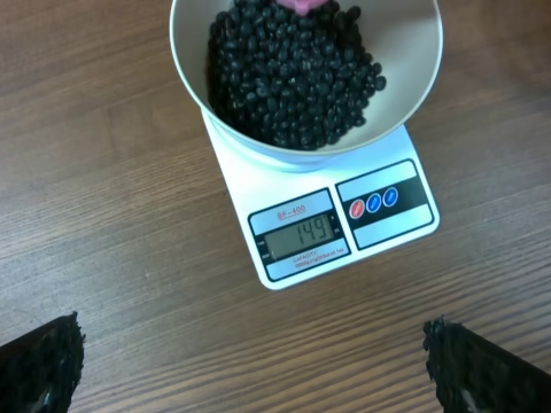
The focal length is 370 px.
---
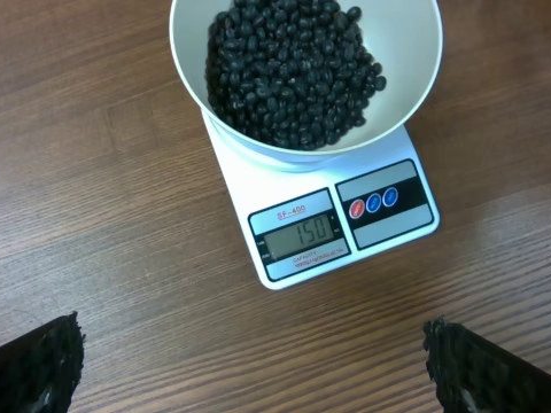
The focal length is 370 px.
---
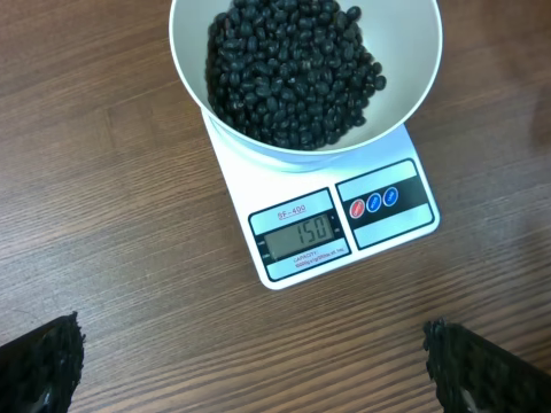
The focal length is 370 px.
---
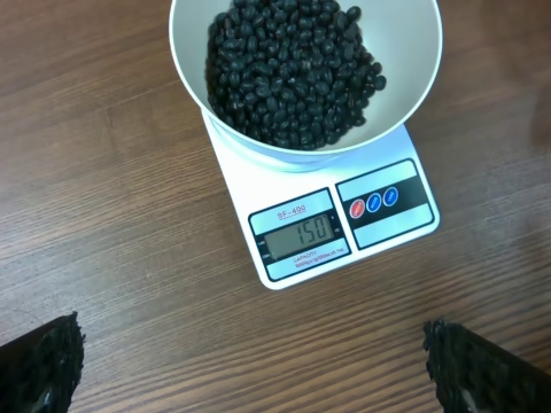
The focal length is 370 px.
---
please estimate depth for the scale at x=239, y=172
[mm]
290 millimeters

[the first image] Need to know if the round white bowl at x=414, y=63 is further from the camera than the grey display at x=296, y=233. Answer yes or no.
no

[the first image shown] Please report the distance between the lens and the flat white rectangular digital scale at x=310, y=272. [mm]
288 millimeters

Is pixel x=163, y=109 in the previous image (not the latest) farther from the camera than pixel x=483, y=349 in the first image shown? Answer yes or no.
yes

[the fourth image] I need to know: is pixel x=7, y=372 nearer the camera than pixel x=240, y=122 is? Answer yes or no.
yes

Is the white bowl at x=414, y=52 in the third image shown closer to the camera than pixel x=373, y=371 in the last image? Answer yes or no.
yes

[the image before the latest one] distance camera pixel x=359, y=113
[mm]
282 millimeters

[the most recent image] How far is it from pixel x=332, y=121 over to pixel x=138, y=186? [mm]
166 millimeters

